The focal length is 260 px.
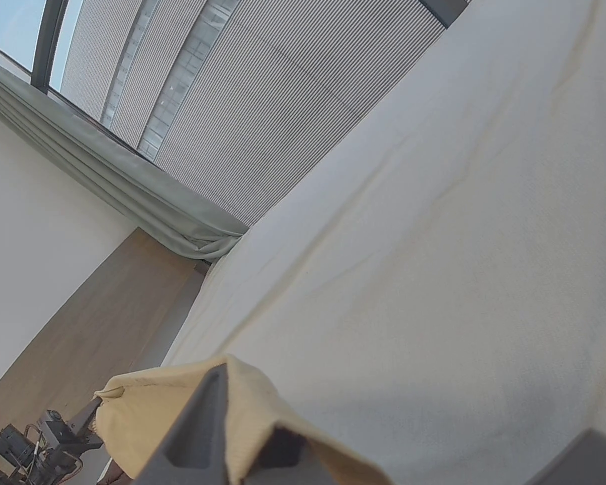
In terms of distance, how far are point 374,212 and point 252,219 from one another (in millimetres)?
912

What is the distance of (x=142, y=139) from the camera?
3.556 feet

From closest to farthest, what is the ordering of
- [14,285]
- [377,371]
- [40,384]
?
[377,371] < [40,384] < [14,285]

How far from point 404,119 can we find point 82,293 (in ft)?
4.23

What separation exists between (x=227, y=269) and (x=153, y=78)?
946mm

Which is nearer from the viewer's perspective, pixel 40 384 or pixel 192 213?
pixel 40 384

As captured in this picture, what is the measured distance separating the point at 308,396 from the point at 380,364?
9.9 cm

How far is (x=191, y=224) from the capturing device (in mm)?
1184

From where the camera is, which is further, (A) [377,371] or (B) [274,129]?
(B) [274,129]

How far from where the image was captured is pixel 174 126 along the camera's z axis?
104.5 centimetres

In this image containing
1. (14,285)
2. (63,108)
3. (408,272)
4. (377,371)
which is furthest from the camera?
(63,108)

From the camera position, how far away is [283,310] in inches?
18.84

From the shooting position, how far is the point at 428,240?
0.31m

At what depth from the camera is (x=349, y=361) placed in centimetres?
28.7

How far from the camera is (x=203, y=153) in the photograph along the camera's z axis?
1.12 m

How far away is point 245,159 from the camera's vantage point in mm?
1126

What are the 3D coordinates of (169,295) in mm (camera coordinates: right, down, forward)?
(-619, 263, 1103)

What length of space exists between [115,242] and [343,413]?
1298 mm

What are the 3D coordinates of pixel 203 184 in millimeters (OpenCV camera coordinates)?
(-488, -295, 1208)

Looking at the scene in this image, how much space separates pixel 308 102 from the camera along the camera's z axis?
97.7 cm

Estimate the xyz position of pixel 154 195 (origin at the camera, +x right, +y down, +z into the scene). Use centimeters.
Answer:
(-70.2, -22.9, 108.6)

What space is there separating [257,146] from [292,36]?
1.575 ft

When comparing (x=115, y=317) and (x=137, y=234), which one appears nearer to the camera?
(x=115, y=317)
